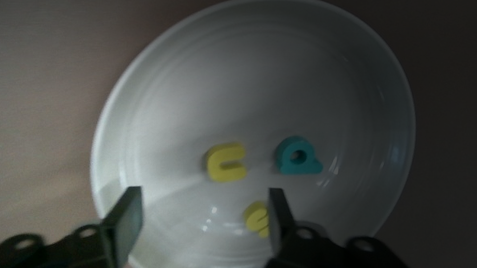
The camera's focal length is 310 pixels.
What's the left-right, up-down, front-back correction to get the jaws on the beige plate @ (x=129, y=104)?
4.3cm left, 5.0cm up and 1.5cm forward
